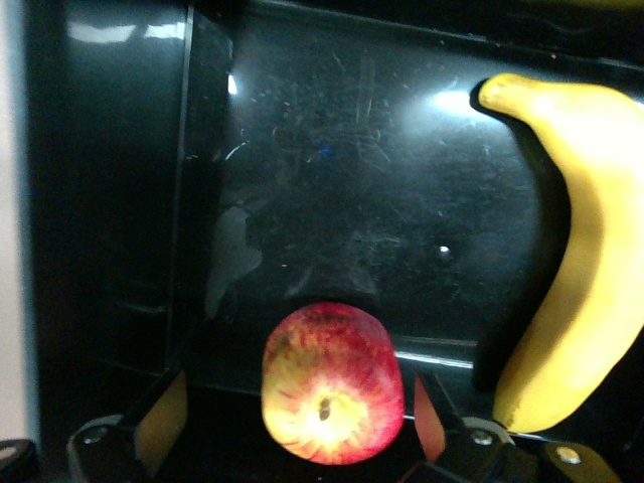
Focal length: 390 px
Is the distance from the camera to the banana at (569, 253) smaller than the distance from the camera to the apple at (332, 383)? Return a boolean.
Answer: false
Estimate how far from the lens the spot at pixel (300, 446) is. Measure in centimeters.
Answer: 17.5
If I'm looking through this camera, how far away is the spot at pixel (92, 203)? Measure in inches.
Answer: 5.7
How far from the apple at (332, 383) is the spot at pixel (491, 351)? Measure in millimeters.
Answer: 116
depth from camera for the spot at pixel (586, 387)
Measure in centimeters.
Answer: 19.3
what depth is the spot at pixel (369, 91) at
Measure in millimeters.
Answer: 196
